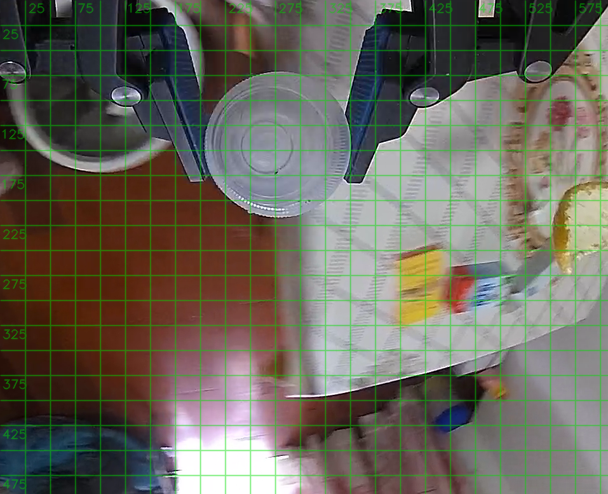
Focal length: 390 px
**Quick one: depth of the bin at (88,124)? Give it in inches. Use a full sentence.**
The photo places the bin at (88,124) at a depth of 20.3 inches.

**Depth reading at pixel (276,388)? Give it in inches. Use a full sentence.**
The photo places pixel (276,388) at a depth of 45.8 inches.

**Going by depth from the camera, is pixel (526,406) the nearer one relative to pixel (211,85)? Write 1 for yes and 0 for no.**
0

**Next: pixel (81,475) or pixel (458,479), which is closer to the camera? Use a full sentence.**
Comparing how far pixel (81,475) and pixel (458,479) are from the camera, the nearer is pixel (81,475).

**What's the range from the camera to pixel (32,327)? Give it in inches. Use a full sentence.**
The z-distance from the camera to pixel (32,327) is 33.0 inches.

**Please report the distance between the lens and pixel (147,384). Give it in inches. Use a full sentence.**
The range from the camera to pixel (147,384) is 40.4 inches.

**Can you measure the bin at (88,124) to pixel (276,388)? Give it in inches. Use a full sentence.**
Measured point to point, the bin at (88,124) and pixel (276,388) are 36.9 inches apart.

